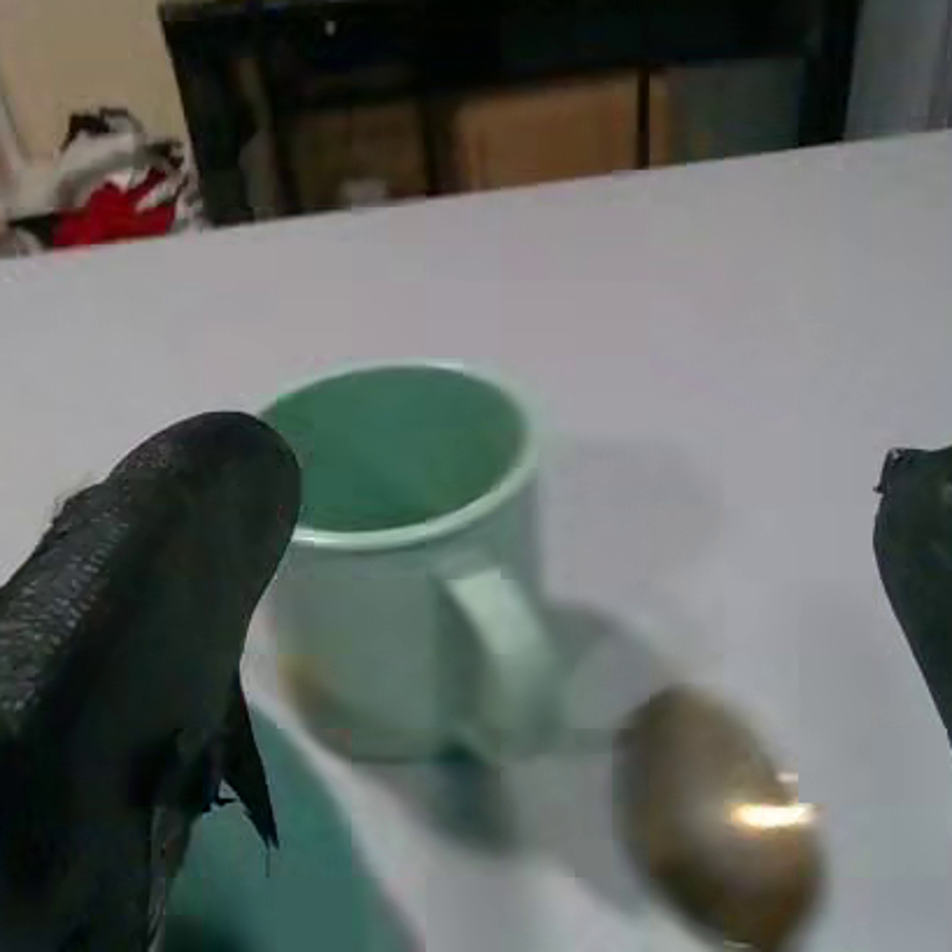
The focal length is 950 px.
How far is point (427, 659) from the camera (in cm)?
23.9
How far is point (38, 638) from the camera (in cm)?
6.1
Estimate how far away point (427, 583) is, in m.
0.228
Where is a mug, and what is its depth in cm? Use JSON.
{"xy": [410, 624], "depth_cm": 23.4}
